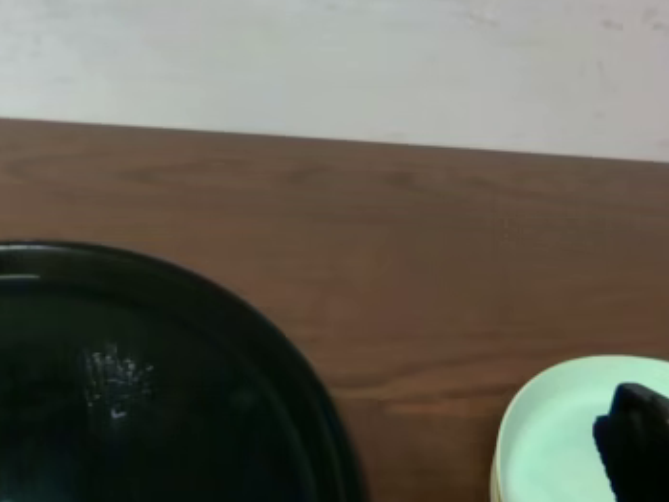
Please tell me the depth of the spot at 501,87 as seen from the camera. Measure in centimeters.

60.3 cm

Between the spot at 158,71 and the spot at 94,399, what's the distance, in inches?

14.2 in

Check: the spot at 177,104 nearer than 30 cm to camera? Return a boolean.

False

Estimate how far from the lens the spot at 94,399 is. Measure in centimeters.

30.5 cm

